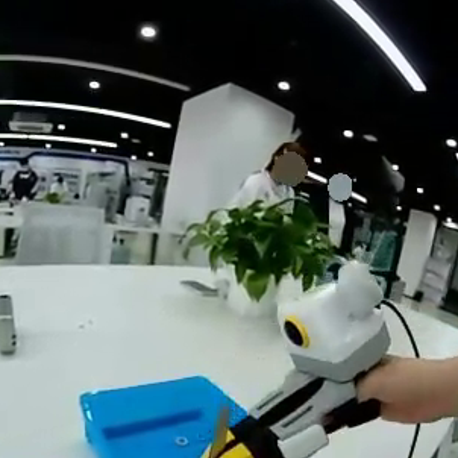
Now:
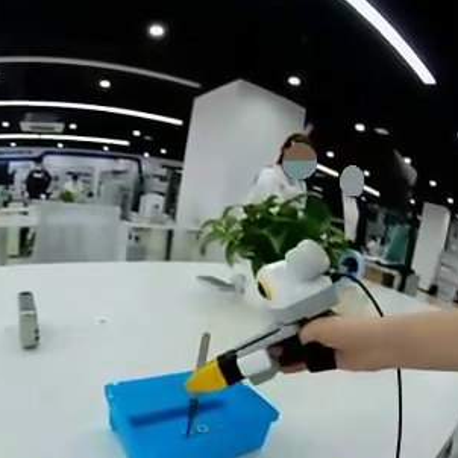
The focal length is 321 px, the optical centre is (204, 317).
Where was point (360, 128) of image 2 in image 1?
[348, 134]
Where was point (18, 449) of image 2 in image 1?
out of view
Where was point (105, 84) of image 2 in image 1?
[95, 85]
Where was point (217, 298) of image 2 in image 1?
[200, 303]
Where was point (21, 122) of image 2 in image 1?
[10, 121]
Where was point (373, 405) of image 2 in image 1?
hidden
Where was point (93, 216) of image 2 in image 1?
[78, 218]
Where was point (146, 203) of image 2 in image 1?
[131, 206]
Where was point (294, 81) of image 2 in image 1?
[284, 85]
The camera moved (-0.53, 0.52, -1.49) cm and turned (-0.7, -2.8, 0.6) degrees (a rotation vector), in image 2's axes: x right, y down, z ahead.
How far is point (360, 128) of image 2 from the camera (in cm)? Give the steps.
In image 1: (348, 134)
Lens distortion: too large to triangulate
Depth ≈ 327.9 cm
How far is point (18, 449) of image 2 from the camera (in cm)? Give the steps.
In image 1: out of view, so can't triangulate
Depth ≈ 28.6 cm
